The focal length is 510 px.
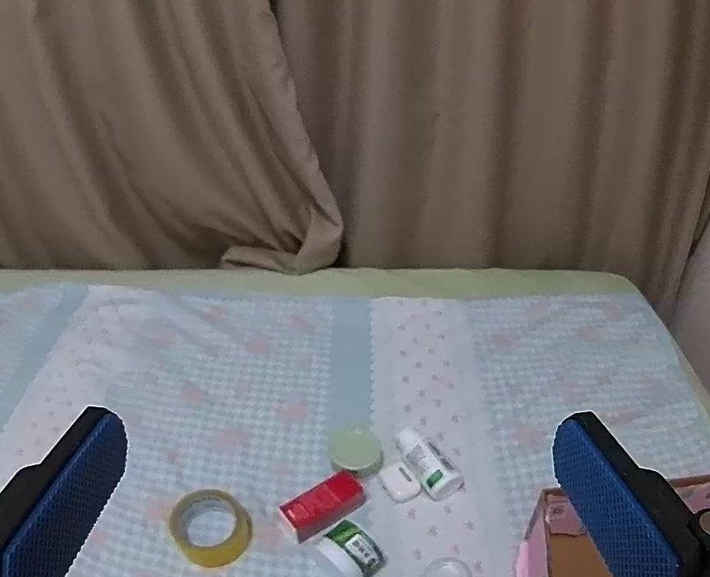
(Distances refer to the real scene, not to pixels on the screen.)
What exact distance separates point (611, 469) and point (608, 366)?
819 millimetres

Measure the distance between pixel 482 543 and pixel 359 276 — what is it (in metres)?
0.613

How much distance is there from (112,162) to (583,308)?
1.035 metres

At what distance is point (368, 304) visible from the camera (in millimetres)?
956

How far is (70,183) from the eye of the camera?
3.250ft

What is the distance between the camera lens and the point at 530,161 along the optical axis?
1005mm

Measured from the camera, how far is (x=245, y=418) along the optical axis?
0.737 metres

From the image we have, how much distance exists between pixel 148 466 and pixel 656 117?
3.699 feet

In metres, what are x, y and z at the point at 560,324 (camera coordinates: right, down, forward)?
(0.384, 0.070, 0.894)

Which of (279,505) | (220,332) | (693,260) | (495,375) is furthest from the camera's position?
(693,260)

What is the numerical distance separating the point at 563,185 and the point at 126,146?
94.7cm

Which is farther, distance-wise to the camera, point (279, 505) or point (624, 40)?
point (624, 40)

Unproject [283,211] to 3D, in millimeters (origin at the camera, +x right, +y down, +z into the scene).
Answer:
(-144, -155, 1007)

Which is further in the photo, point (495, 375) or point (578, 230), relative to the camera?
point (578, 230)

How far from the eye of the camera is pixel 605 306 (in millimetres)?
926

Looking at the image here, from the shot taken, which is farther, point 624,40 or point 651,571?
point 624,40

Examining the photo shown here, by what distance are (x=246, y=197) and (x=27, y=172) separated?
54.2 cm

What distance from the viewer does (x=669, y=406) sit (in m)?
0.707

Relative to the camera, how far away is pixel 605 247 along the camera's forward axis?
1.109m

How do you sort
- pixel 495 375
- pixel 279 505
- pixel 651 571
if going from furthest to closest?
pixel 495 375
pixel 279 505
pixel 651 571

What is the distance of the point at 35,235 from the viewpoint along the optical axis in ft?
3.592

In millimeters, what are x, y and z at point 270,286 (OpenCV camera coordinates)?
(-171, -3, 1017)

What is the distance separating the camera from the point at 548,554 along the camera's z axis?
45.0 cm
